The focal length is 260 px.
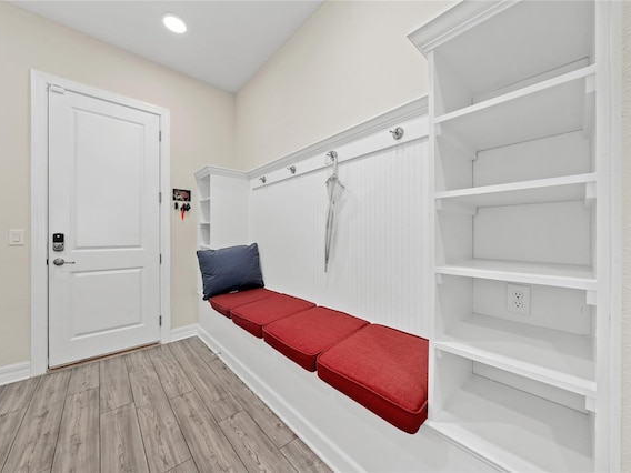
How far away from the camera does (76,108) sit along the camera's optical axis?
2.29m

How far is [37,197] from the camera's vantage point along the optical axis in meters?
2.12

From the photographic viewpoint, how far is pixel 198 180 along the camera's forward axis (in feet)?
9.70

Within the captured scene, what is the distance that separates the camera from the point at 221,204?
2.67 m

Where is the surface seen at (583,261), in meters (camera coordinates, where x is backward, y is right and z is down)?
(-0.92, 0.99, 0.09)

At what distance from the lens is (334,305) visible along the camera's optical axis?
186 cm

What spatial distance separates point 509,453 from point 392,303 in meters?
0.81

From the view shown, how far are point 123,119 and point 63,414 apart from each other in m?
2.40

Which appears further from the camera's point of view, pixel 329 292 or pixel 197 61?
pixel 197 61

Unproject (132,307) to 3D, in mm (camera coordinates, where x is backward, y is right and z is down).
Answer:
(-2530, -1758, 681)

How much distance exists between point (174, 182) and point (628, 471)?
10.9 feet

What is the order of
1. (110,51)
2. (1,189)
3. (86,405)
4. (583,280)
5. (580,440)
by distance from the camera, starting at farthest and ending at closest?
(110,51), (1,189), (86,405), (580,440), (583,280)

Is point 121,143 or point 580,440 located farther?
point 121,143

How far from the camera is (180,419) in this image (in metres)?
1.56

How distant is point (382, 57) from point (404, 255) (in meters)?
1.22

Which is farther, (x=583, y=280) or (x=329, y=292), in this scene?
(x=329, y=292)

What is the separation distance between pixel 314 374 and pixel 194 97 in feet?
10.2

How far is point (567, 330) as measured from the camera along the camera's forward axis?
94 centimetres

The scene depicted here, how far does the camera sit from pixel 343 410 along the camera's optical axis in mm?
1163

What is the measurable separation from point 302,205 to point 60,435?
1998 mm

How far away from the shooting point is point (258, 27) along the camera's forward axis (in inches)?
87.9

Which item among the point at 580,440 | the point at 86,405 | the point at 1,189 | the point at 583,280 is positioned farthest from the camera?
the point at 1,189

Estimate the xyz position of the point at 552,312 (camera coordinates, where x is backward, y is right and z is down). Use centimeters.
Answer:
(-97, 92, 29)
